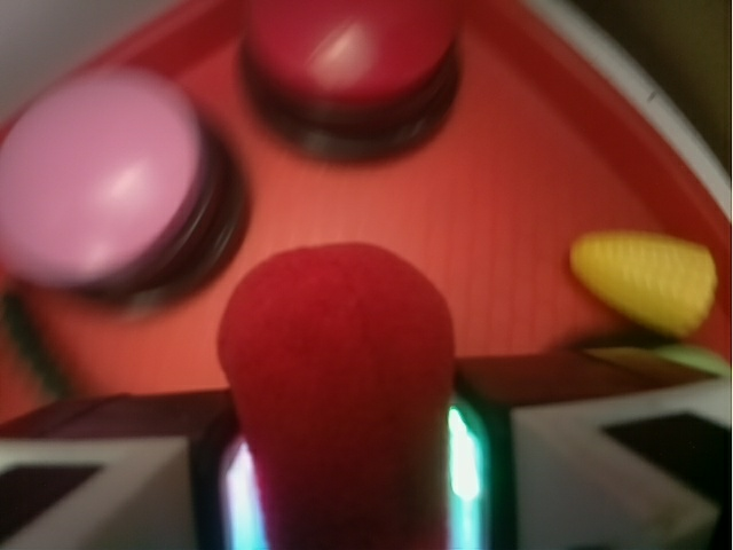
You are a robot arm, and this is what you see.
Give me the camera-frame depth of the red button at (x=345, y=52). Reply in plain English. The picture puts the red button at (x=345, y=52) at a depth of 11.9 cm.
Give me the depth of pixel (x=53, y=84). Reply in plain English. The picture puts pixel (x=53, y=84) at a depth of 13.8 cm.
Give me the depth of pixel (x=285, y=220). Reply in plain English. The picture puts pixel (x=285, y=220) at a depth of 14.4 cm.
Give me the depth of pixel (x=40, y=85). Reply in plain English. The picture puts pixel (x=40, y=85) at a depth of 13.7 cm.
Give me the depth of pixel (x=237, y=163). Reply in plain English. The picture puts pixel (x=237, y=163) at a depth of 13.6 cm.
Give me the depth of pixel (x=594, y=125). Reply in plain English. The picture puts pixel (x=594, y=125) at a depth of 14.7 cm.
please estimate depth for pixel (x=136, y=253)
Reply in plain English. Pixel (x=136, y=253) is at a depth of 10.9 cm.
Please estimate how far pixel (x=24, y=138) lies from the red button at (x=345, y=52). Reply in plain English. Taking depth into account, pixel (x=24, y=138) and the red button at (x=345, y=52) are 10.7 cm apart.
